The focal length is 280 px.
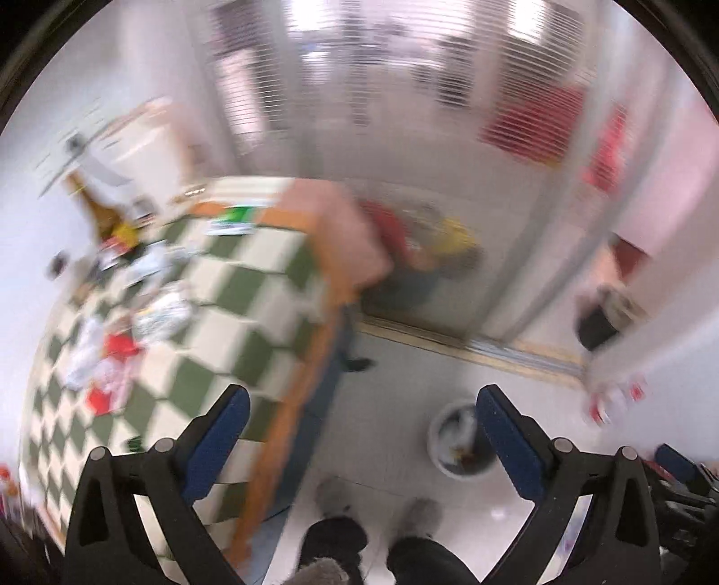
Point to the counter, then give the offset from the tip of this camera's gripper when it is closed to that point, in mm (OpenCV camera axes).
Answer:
(251, 288), offset (-144, -55, 213)

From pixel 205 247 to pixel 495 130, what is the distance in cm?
53.0

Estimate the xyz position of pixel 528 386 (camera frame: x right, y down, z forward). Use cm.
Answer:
(71.4, 35.3, 98.0)

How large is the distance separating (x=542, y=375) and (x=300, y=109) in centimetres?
128.9

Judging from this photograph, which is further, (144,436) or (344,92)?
(344,92)

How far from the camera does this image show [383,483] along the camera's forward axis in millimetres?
845

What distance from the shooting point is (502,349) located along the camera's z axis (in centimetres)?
105.9

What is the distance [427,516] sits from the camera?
74.2 cm

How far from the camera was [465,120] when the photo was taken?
0.372 metres

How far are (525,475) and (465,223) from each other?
59.7 centimetres

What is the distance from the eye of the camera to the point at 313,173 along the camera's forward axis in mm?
602

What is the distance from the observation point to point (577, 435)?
82.9 cm

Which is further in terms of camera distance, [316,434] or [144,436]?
[316,434]

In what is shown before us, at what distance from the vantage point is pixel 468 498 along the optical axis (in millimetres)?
785

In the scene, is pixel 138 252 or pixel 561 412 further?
pixel 561 412

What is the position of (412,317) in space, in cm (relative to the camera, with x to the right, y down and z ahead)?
(20.2, 5.6, 106.1)

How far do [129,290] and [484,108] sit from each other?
2.289 ft

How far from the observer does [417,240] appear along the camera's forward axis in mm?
684

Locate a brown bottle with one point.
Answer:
(96, 207)
